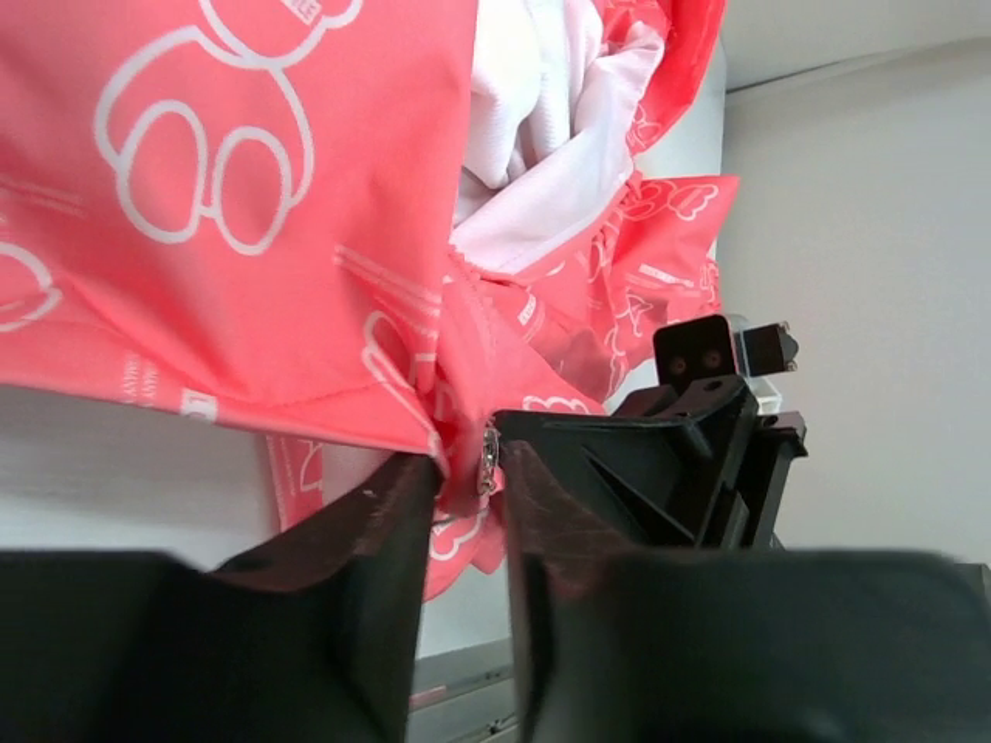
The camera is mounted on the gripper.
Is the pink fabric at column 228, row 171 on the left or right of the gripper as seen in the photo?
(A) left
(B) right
(A)
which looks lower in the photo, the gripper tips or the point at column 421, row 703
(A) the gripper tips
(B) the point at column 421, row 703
(B)
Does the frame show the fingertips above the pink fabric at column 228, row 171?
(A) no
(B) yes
(A)
